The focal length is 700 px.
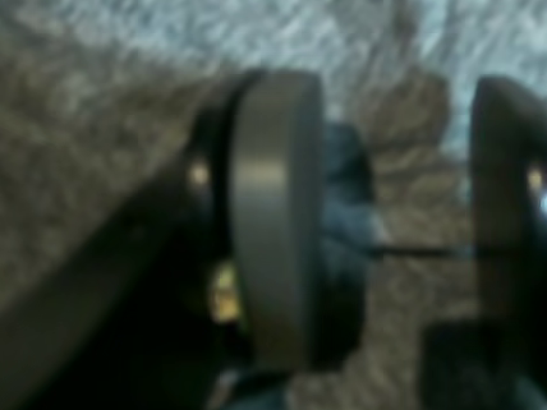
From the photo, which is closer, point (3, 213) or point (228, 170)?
point (228, 170)

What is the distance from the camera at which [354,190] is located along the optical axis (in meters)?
0.12

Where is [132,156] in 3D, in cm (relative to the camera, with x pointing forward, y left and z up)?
(12.9, 2.4, 0.9)

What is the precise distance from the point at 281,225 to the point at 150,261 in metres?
0.02

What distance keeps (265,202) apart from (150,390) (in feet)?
0.08

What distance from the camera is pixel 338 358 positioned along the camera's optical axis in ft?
0.40

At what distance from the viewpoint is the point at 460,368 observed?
0.12m

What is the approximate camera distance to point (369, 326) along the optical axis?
12.0cm

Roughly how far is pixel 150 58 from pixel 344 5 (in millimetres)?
39

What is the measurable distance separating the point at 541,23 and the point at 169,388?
0.300 feet

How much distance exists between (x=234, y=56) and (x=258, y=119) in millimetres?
54

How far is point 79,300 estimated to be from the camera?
7.6cm

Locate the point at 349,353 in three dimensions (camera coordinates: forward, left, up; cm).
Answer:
(12.0, -1.3, -2.5)

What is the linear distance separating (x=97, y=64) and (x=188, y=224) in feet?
0.20

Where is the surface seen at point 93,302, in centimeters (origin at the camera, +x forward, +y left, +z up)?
(7.5, 1.8, -1.0)

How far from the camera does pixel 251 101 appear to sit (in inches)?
3.68

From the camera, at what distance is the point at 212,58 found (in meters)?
0.14

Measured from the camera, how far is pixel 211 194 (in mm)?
90

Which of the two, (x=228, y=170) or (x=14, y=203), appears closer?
(x=228, y=170)

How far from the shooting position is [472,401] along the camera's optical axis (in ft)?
0.38
